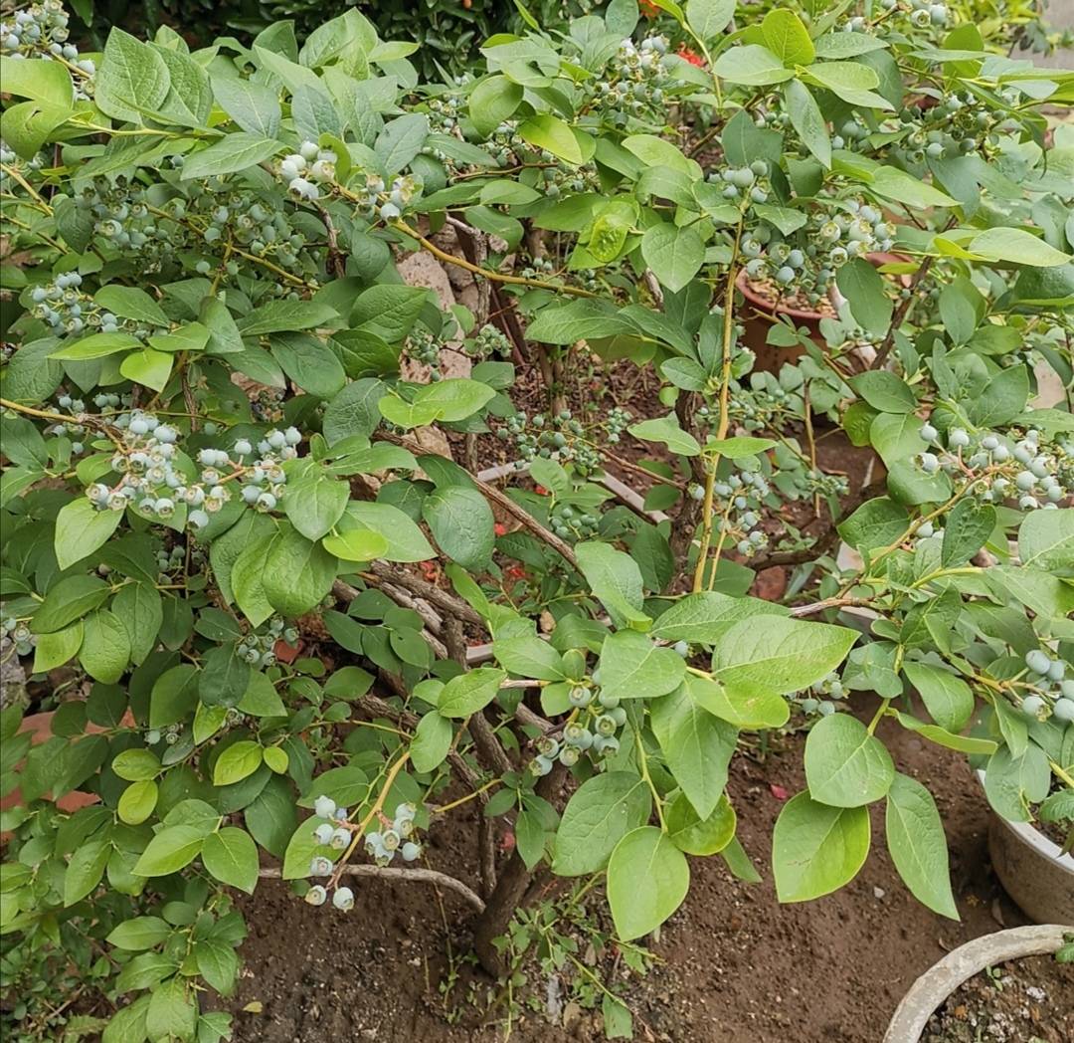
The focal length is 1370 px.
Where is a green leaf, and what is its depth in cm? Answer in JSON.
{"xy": [918, 844], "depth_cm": 68.5}
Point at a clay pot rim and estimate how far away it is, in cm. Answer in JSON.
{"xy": [802, 312], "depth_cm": 162.8}
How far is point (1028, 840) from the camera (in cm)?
110.2
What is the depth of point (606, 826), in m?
0.70
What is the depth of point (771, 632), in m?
0.68
